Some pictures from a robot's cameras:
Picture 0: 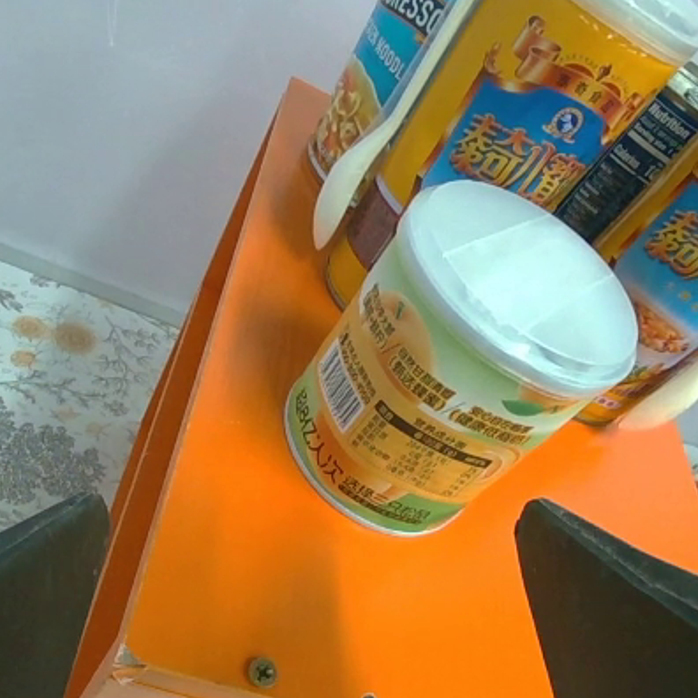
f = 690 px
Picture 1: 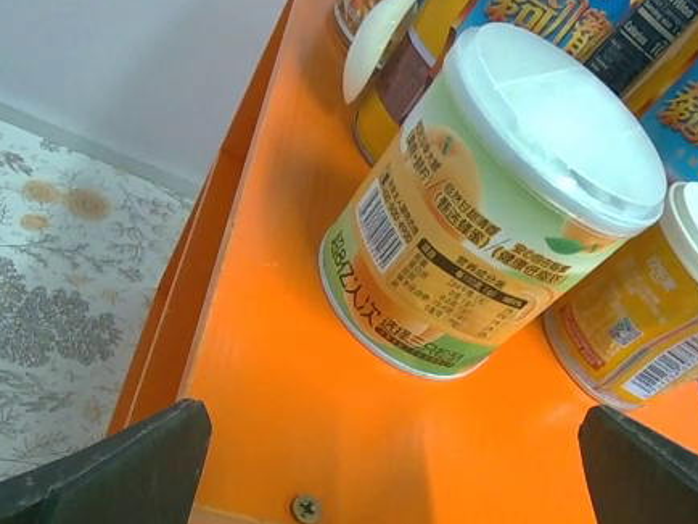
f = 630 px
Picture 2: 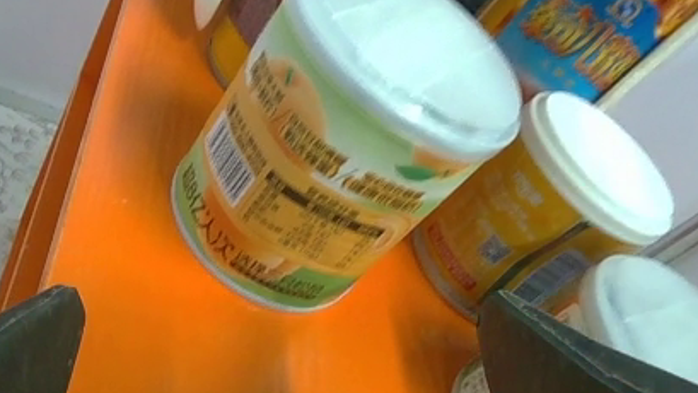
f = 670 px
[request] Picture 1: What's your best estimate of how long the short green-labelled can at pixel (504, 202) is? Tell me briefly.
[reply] 10.7 centimeters, roughly.
